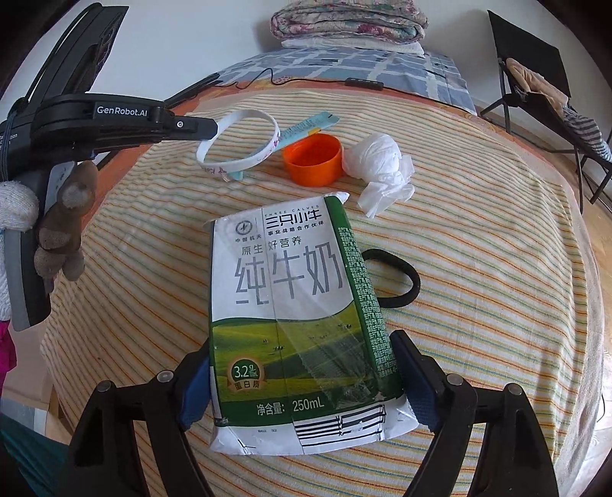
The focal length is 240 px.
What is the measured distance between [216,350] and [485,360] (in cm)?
14.8

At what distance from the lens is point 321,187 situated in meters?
0.175

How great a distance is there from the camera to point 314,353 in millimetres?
87

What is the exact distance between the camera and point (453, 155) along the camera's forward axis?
18.3 centimetres

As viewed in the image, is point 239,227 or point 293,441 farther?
point 239,227

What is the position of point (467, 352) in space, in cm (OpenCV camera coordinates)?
(9.4, 5.1, 10.8)

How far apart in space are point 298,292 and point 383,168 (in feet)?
0.338

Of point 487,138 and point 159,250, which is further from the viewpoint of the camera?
point 487,138

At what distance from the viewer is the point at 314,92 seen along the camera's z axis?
10.11 inches

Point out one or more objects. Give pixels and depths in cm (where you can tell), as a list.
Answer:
- white wristband (237, 142): 22.4 cm
- striped towel (497, 268): 12.8 cm
- black hair tie (405, 278)
- crumpled tissue (378, 168): 14.3 cm
- teal tube (306, 126): 17.1 cm
- flattened milk carton (298, 317): 9.4 cm

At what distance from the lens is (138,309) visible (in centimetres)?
14.4

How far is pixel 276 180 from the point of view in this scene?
184mm

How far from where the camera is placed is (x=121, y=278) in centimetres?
15.9

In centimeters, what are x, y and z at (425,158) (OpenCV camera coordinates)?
(10.8, -9.9, 18.1)

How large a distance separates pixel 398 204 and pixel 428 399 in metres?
0.136

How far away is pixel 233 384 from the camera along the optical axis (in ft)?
0.267

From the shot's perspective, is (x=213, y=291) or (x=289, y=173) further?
(x=289, y=173)

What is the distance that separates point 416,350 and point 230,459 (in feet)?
0.379
